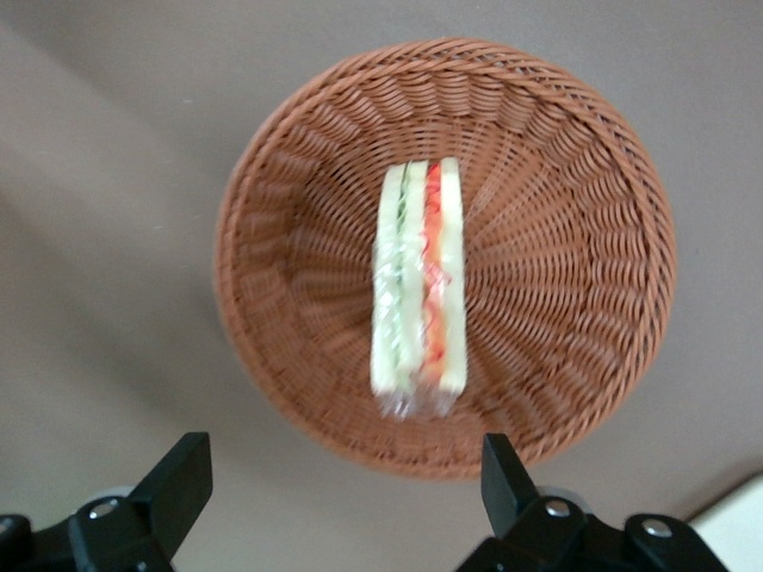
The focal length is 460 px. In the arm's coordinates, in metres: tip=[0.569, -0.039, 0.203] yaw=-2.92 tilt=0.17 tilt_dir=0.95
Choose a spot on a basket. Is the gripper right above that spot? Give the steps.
Basket: at (568, 225)
Where the gripper would land: (380, 349)
Error right in the picture ≈ 0.117 m
Error up in the picture ≈ 0.052 m
Picture right, in the arm's axes = (cos(yaw), sin(yaw)) = (cos(-2.92), sin(-2.92)) = (-0.976, -0.220)
Picture up, in the arm's axes = (-sin(yaw), cos(yaw)) = (0.220, -0.976)
Move = error right * picture right + error up * picture up = 0.117 * (-0.976, -0.220) + 0.052 * (0.220, -0.976) = (-0.103, -0.076) m
Goal = tip + move = (0.569, -0.039) + (-0.103, -0.076) = (0.466, -0.115) m
Distance to move = sqrt((-0.103)^2 + (-0.076)^2) = 0.128 m
Lined up (within 0.02 m)? 0.128 >= 0.02, so no
